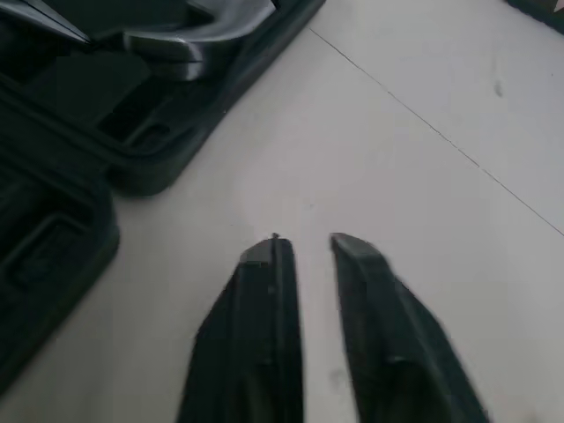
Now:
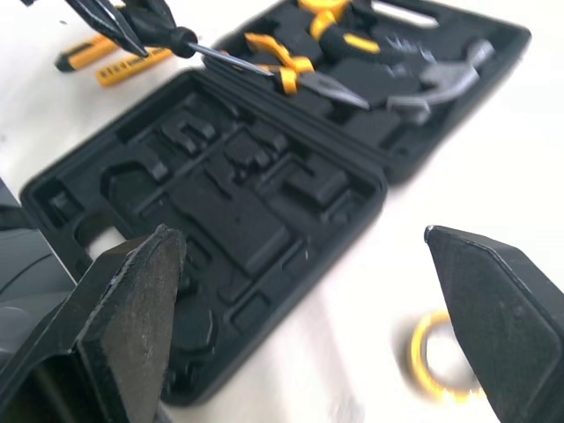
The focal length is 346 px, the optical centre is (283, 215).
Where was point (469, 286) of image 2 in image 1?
on the gripper
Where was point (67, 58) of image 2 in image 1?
out of view
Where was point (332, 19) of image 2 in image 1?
out of view
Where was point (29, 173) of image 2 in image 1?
out of view
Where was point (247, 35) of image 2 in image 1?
out of view
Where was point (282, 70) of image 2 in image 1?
out of view
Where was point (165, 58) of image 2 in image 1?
out of view
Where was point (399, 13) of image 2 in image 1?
out of view
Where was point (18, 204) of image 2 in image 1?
out of view
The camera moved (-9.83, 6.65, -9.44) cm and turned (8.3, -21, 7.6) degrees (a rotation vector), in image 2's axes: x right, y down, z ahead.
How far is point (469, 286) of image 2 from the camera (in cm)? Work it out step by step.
In image 1: it moves with the camera, so can't triangulate
Depth by eye ≈ 7.9 cm
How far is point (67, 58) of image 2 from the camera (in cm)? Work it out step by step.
In image 1: out of view, so can't triangulate
Depth by eye ≈ 38.4 cm
